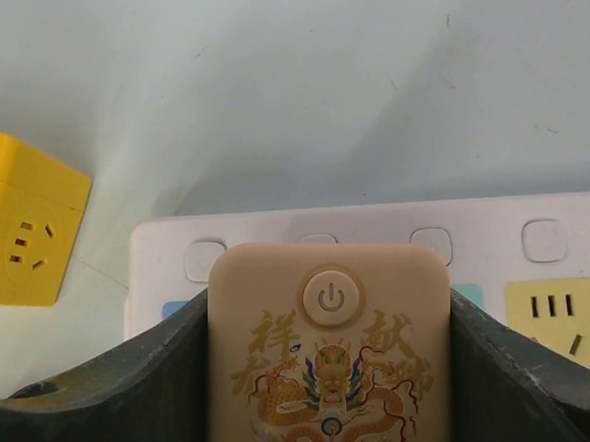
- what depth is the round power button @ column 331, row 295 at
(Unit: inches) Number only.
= 4.5
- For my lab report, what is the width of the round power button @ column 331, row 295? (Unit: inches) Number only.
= 0.5
